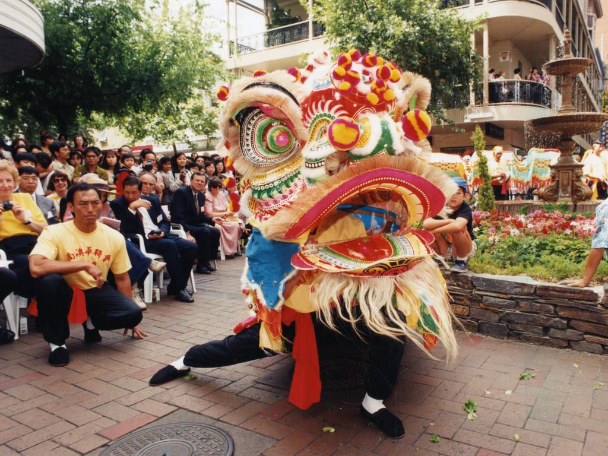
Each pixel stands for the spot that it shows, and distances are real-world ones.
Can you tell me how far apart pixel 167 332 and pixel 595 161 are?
1338 cm

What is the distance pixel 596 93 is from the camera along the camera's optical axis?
40.2 meters

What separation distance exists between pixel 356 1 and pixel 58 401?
50.1ft

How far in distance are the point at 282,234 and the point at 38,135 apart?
1410 cm

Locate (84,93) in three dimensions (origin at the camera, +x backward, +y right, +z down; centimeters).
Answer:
(-1264, -593, -363)

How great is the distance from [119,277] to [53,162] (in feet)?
15.6

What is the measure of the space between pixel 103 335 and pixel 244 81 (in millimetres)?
3128

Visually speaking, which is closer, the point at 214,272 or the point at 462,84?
the point at 214,272

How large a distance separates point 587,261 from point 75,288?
4387mm

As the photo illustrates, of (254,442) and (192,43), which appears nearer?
(254,442)

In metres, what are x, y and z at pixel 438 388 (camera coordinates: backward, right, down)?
(-3.45, 0.99, 1.18)

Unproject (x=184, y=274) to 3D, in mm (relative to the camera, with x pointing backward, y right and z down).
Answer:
(-6246, -1589, 622)

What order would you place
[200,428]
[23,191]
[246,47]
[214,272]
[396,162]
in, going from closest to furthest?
[396,162] → [200,428] → [23,191] → [214,272] → [246,47]

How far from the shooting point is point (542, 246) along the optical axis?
5.81 m

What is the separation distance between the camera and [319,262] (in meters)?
2.51

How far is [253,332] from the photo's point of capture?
313 centimetres

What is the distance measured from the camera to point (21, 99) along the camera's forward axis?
41.1 feet

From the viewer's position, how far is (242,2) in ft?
81.7

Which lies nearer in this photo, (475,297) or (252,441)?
(252,441)

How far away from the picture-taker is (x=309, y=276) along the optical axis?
8.95ft

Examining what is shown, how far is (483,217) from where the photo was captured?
25.7 ft

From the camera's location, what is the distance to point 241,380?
11.8ft

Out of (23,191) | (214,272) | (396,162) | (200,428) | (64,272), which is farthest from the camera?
(214,272)
